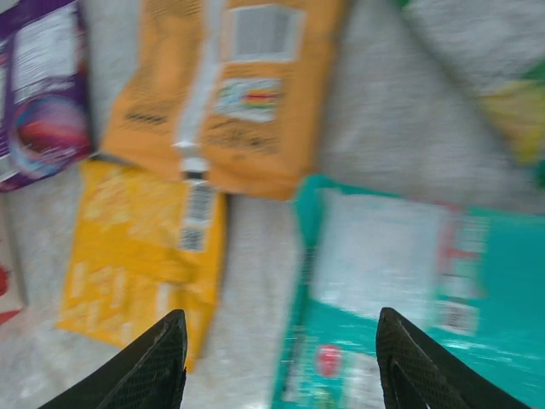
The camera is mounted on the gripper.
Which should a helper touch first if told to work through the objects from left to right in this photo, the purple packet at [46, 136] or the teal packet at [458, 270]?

the purple packet

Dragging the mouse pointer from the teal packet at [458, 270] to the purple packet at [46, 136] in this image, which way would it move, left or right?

left

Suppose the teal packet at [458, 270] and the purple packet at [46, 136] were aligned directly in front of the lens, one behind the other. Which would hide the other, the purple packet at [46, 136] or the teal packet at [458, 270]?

the teal packet

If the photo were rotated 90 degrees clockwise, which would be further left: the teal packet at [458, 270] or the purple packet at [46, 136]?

the teal packet

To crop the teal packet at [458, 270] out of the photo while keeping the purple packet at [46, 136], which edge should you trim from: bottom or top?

bottom

